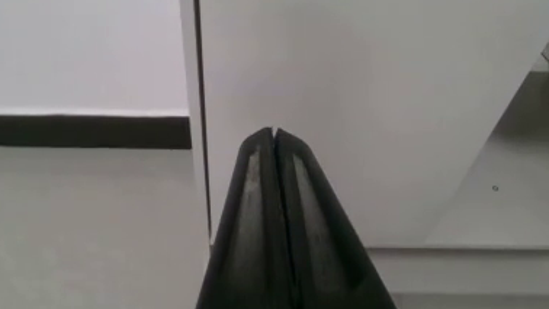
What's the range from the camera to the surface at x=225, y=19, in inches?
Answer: Approximately 12.4 in.
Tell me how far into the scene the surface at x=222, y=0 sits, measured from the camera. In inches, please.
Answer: Estimated at 12.0 in.
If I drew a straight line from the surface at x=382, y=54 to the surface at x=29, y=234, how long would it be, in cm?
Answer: Around 57.7 cm, point to point.
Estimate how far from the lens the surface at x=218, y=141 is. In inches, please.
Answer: Approximately 15.8 in.
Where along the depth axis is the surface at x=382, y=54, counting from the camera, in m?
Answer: Maybe 0.345 m.
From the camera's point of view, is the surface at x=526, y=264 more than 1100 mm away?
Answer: no
